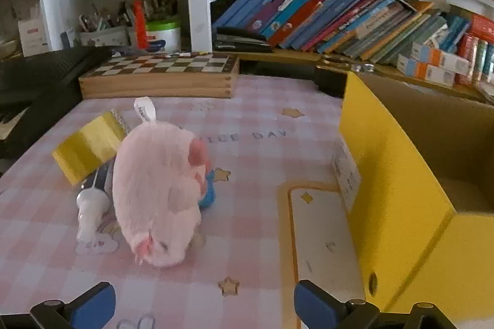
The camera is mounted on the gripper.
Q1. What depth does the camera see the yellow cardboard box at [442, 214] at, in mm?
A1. 124

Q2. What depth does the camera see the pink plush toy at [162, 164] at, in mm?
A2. 213

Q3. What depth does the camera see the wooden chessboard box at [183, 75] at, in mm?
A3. 495

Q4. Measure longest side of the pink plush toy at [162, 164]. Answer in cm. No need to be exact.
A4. 10

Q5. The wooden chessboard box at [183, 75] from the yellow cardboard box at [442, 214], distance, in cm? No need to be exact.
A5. 47

